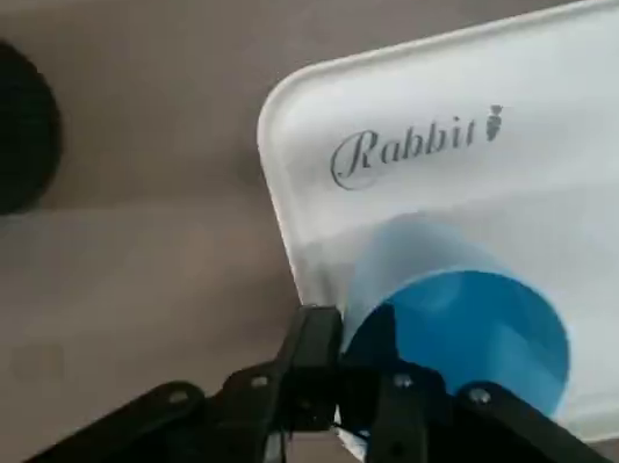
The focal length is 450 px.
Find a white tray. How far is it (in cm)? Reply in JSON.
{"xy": [607, 178], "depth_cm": 22.1}
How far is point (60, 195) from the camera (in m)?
0.23
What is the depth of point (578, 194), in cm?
22.3
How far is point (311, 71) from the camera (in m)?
0.21
